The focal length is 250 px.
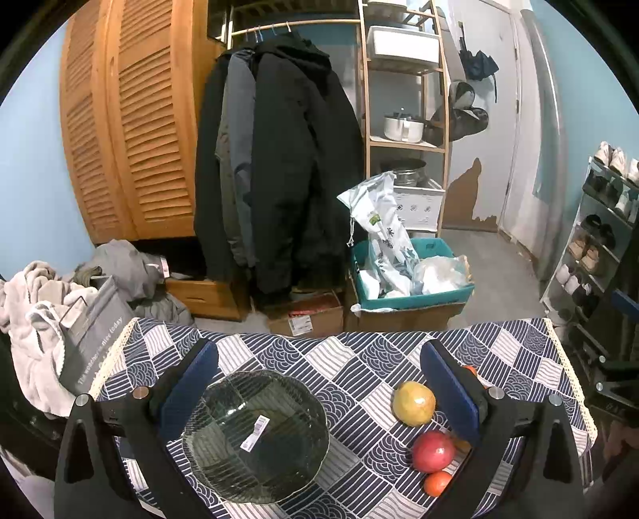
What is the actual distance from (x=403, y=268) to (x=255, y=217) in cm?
42.9

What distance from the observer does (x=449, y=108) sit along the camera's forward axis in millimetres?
655

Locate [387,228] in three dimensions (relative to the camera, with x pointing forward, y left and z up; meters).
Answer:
(0.719, -0.213, 0.124)

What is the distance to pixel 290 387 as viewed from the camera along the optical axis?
1.266 ft

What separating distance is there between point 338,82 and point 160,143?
2.257ft

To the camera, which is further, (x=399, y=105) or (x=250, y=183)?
(x=399, y=105)

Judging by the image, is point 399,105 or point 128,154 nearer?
point 128,154

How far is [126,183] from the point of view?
2.109ft

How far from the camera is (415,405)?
1.034 feet

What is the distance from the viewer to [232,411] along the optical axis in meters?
0.373

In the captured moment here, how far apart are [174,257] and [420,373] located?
3.382 ft

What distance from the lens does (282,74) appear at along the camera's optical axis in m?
0.468

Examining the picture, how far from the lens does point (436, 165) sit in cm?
97.9

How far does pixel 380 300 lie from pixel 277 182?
38.7cm

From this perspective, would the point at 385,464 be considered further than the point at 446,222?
No

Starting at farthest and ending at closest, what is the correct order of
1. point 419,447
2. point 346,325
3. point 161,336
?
point 346,325 → point 161,336 → point 419,447

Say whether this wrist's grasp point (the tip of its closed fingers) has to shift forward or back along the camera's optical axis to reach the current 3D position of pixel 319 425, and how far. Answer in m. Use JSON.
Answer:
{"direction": "forward", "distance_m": 0.196}

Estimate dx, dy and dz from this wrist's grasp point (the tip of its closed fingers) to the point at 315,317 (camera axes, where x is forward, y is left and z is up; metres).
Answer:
(0.709, 0.008, -0.133)

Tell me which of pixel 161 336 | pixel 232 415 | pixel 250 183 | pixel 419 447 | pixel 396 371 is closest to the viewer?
pixel 419 447

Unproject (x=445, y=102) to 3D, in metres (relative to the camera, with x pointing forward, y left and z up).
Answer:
(0.610, -0.435, 0.569)

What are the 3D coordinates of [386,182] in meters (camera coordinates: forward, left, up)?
(0.663, -0.200, 0.252)

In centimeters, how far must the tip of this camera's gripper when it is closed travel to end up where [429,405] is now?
31.0

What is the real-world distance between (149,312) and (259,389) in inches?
25.50

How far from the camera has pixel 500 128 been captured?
1157 mm

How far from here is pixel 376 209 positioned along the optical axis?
61.0cm

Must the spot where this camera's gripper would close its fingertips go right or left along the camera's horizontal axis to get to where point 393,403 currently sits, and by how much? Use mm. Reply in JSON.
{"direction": "right", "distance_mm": 126}

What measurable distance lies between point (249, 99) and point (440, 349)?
65.6cm
